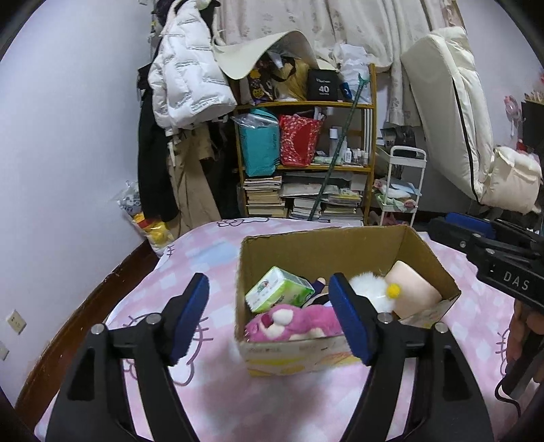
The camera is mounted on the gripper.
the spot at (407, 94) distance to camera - 0.82 meters
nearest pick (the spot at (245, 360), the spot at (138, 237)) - the spot at (245, 360)
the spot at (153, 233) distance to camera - 0.98 meters
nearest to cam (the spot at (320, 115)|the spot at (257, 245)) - the spot at (257, 245)
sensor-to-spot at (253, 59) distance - 0.65 meters
